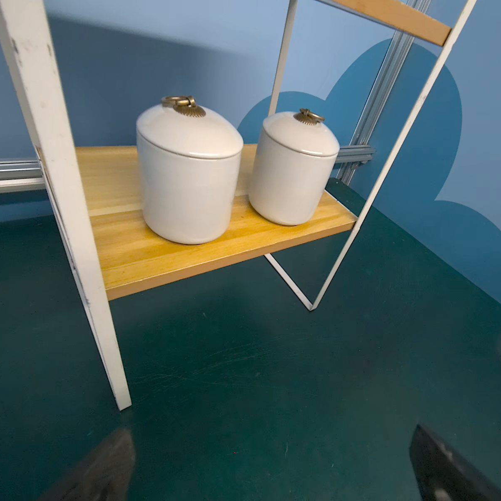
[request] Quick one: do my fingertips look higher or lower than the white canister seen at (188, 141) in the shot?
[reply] The fingertips are lower in the shot.
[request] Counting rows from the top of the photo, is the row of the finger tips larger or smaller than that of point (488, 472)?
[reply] The row number is smaller for the finger tips.
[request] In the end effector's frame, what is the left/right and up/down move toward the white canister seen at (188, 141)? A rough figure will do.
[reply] 5 centimeters to the left and 8 centimeters up to line up with the white canister seen at (188, 141).
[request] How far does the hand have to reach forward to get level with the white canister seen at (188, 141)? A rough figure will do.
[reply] Approximately 13 centimeters.
